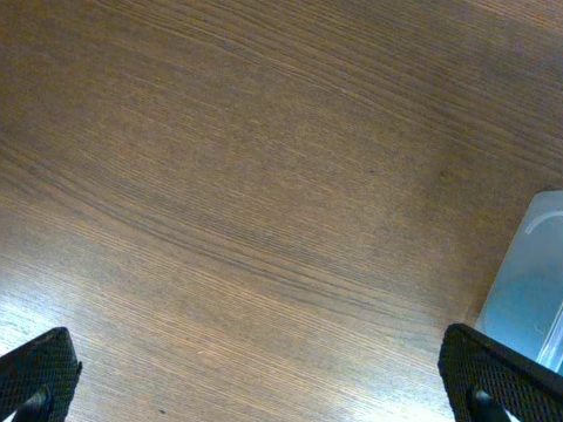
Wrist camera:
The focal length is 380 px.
1. How much approach distance remains between the fingertips and the container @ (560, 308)?
(1) 356 millimetres
(2) 228 millimetres
(3) 146 millimetres
(4) 94 millimetres
4
2. Could you work out how far sideways the hand has to go to line up with the container?
(1) 166 millimetres right
(2) 166 millimetres left
1
